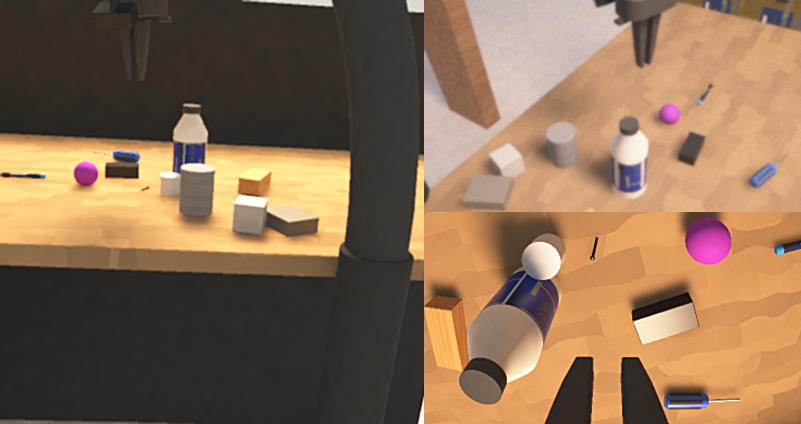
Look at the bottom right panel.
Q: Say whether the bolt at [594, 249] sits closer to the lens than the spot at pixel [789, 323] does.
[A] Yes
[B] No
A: [A] Yes
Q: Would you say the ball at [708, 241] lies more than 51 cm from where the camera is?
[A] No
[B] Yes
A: [A] No
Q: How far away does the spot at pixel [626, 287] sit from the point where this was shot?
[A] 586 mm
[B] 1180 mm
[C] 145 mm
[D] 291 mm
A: [D] 291 mm
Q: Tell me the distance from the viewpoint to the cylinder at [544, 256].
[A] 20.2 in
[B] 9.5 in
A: [B] 9.5 in
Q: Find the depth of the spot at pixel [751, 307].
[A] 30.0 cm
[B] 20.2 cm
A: [A] 30.0 cm
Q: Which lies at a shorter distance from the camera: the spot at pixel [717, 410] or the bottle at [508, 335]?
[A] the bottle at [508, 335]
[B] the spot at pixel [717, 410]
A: [A] the bottle at [508, 335]
